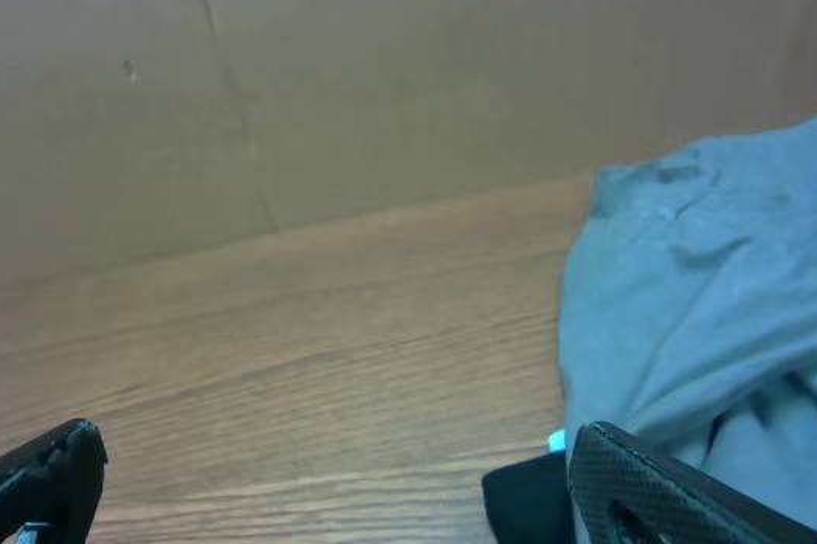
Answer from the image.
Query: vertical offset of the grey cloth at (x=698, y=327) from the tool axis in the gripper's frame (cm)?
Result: 7.7 cm down
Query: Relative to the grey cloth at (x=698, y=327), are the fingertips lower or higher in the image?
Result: lower
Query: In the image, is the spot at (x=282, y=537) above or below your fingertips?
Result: below
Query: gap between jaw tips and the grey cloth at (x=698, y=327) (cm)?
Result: ~27.3 cm
